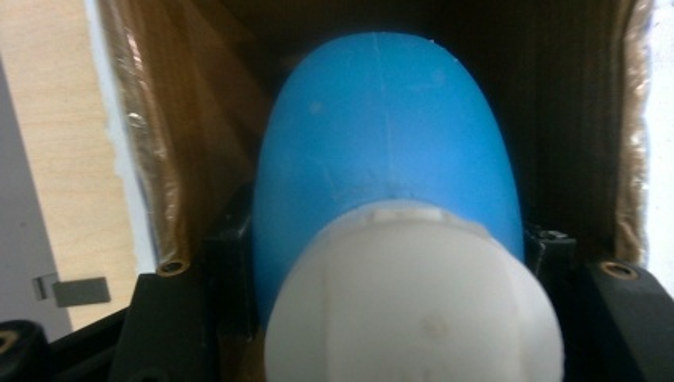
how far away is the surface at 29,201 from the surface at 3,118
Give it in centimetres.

Somewhere around 7 centimetres.

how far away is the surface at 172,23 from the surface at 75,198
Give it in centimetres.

Somewhere around 25 centimetres.

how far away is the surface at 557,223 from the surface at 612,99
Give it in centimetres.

Somewhere around 3 centimetres.

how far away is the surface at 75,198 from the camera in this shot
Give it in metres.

It's about 0.27 metres away.

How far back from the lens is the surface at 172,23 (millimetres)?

Roughly 83 millimetres.

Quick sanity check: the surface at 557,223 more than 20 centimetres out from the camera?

No

